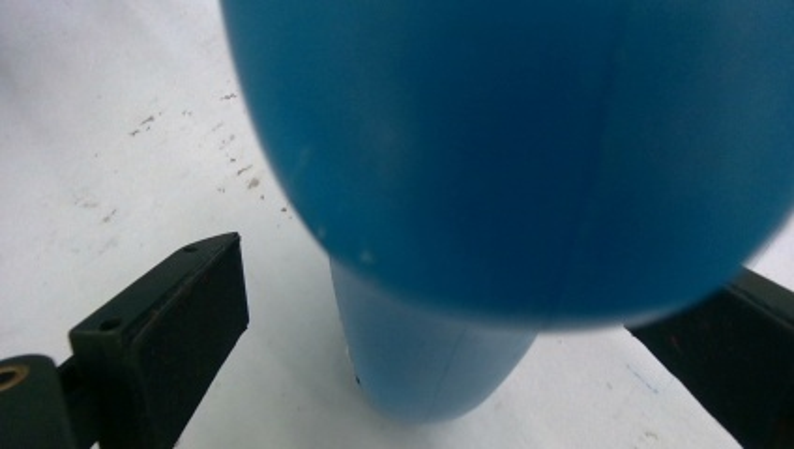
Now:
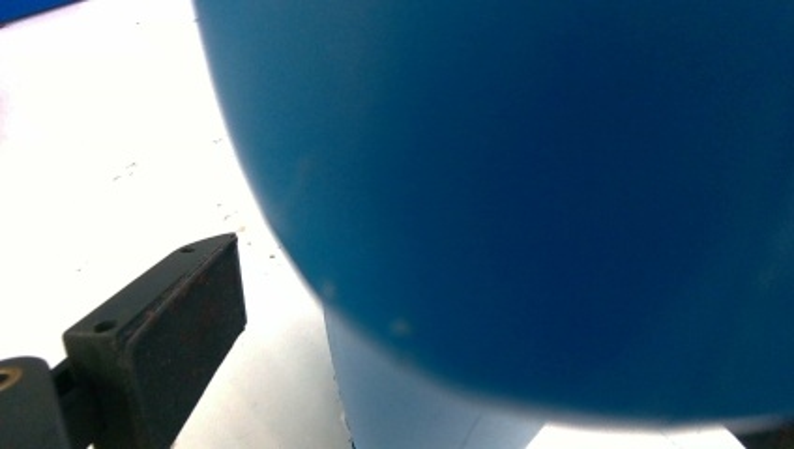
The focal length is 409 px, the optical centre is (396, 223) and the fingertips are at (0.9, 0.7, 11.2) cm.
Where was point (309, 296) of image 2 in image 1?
[310, 239]
